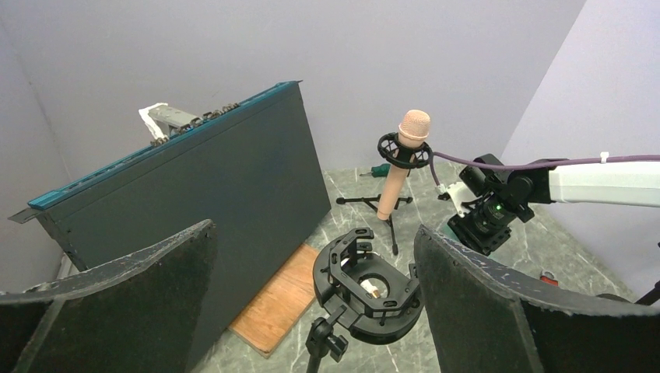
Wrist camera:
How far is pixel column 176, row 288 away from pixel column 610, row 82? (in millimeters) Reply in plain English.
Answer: The distance from pixel column 176, row 288 to pixel column 610, row 82 is 1012 millimeters.
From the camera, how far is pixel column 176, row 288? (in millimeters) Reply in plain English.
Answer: The distance between the camera and pixel column 176, row 288 comes out to 109 millimeters.
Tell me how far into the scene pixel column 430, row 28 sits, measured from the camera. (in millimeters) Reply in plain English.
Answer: In camera coordinates, pixel column 430, row 28 has a depth of 756 millimeters.
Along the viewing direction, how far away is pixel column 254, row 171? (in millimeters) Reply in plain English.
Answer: The range from the camera to pixel column 254, row 171 is 554 millimeters.
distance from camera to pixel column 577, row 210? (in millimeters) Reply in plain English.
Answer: The estimated depth of pixel column 577, row 210 from the camera is 867 millimeters.
